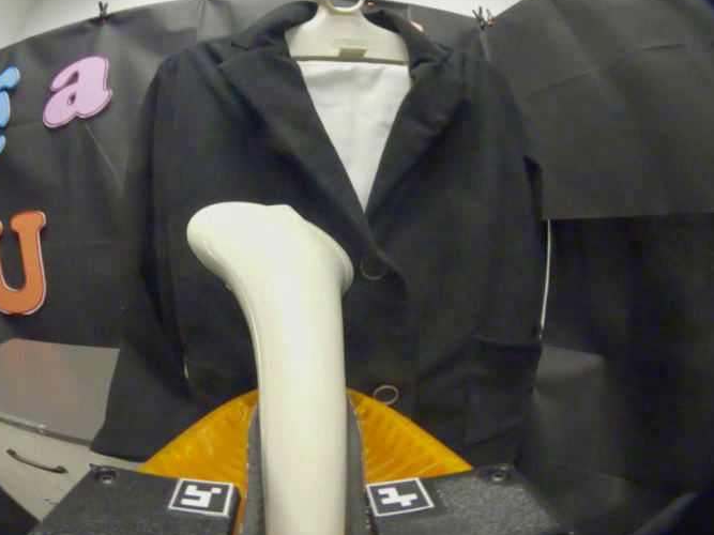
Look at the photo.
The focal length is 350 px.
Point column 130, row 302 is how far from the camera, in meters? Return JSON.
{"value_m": 0.303}
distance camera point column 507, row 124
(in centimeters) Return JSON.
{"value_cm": 32.9}
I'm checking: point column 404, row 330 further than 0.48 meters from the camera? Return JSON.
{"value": false}
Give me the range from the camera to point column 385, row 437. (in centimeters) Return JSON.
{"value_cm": 10.2}
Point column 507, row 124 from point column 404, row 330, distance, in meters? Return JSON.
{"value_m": 0.278}
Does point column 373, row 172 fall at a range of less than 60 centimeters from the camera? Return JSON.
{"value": true}
